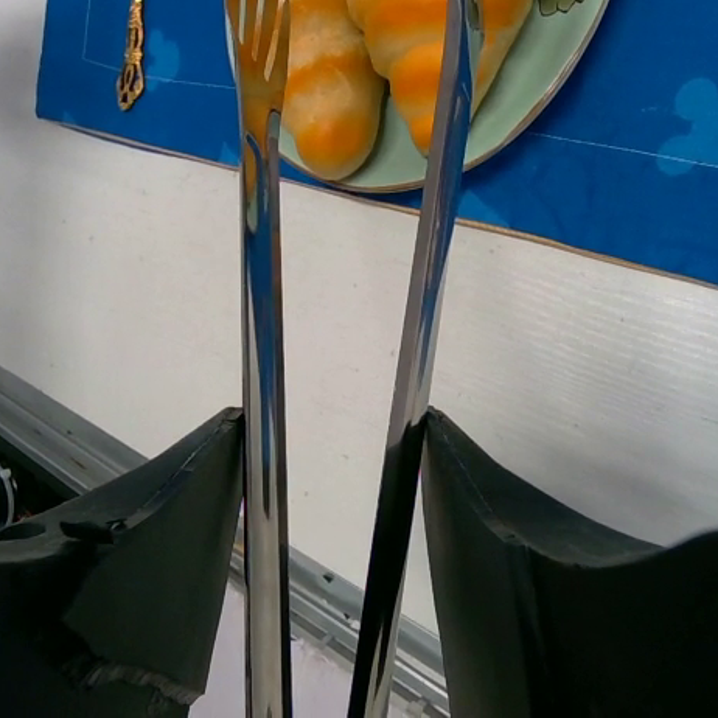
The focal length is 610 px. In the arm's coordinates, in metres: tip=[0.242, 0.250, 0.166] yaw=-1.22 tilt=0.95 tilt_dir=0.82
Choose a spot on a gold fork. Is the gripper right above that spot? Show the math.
Gold fork: pixel (132, 76)
Where the gripper would land: (333, 421)
Offset right in the image ≈ -0.256 m
Offset up in the image ≈ 0.174 m
Image right, in the arm's axes = (cos(yaw), sin(yaw)) = (cos(-1.22), sin(-1.22)) = (0.344, -0.939)
Image up, in the arm's axes = (-sin(yaw), cos(yaw)) = (0.939, 0.344)
Move = offset right · image right + offset up · image up = -0.256 · (0.344, -0.939) + 0.174 · (0.939, 0.344) = (0.075, 0.300) m
New position = tip + move = (0.242, 0.250) + (0.075, 0.300) = (0.317, 0.550) m
Length of the move = √(0.075² + 0.300²) = 0.309 m
Lined up (within 0.02 m)? 0.309 ≥ 0.02, so no
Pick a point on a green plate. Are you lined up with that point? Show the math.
Green plate: pixel (561, 25)
Where the gripper would land: (333, 421)
Offset right in the image ≈ 0.017 m
Offset up in the image ≈ 0.141 m
Image right, in the arm's axes = (cos(yaw), sin(yaw)) = (cos(-1.22), sin(-1.22)) = (0.344, -0.939)
Image up, in the arm's axes = (-sin(yaw), cos(yaw)) = (0.939, 0.344)
Move = offset right · image right + offset up · image up = 0.017 · (0.344, -0.939) + 0.141 · (0.939, 0.344) = (0.138, 0.033) m
New position = tip + move = (0.242, 0.250) + (0.138, 0.033) = (0.380, 0.283) m
Length of the move = √(0.138² + 0.033²) = 0.142 m
Lined up (within 0.02 m)? 0.142 ≥ 0.02, so no
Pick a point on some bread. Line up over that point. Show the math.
Bread: pixel (398, 6)
Where the gripper would land: (333, 421)
Offset right in the image ≈ -0.041 m (measured parallel to the ground, though from here the point appears right of the landing spot)
Offset up in the image ≈ 0.150 m
Image right, in the arm's axes = (cos(yaw), sin(yaw)) = (cos(-1.22), sin(-1.22)) = (0.344, -0.939)
Image up, in the arm's axes = (-sin(yaw), cos(yaw)) = (0.939, 0.344)
Move = offset right · image right + offset up · image up = -0.041 · (0.344, -0.939) + 0.150 · (0.939, 0.344) = (0.127, 0.090) m
New position = tip + move = (0.242, 0.250) + (0.127, 0.090) = (0.369, 0.340) m
Length of the move = √(0.127² + 0.090²) = 0.156 m
Lined up before moving (within 0.02 m)? 0.156 ≥ 0.02, so no
